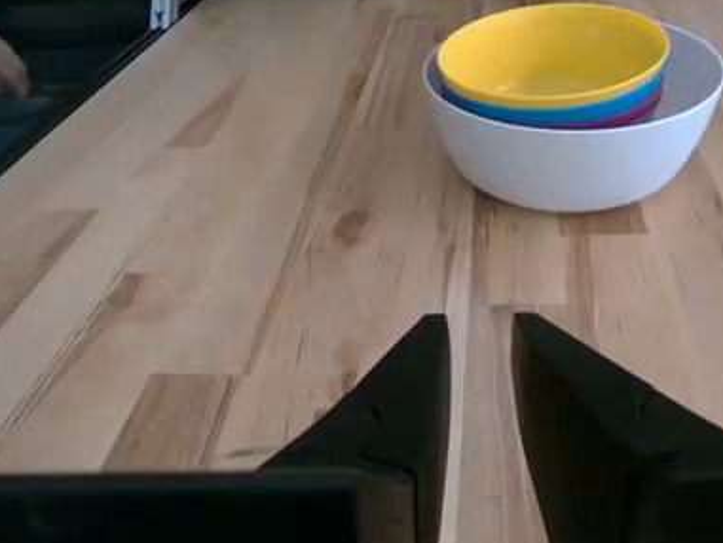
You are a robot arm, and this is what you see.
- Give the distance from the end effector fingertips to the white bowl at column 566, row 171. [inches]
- approx. 8.2 inches
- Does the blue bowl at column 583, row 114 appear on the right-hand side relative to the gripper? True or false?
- true
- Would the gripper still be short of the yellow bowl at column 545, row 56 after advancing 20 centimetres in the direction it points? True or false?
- true
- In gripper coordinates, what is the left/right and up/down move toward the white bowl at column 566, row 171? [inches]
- right by 2.4 inches, down by 0.9 inches
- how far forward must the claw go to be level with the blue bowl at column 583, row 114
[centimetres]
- approx. 19.3 centimetres
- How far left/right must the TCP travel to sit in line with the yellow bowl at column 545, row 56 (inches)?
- right by 2.6 inches
